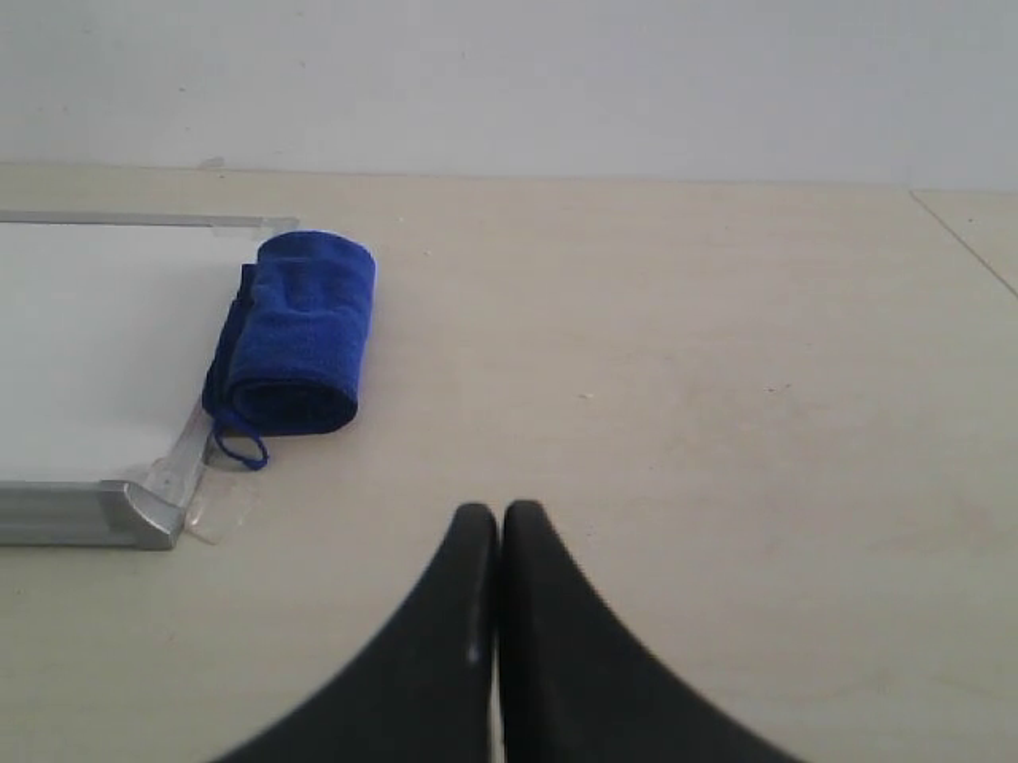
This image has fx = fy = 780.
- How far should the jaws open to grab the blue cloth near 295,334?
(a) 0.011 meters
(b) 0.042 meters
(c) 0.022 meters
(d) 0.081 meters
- (d)
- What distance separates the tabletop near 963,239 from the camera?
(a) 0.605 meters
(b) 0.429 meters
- (a)
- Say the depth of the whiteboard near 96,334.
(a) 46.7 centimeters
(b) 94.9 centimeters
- (a)
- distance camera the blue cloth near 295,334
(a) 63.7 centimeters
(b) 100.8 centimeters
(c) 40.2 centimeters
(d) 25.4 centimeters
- (c)
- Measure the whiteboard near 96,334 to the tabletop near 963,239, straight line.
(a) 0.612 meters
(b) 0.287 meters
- (a)
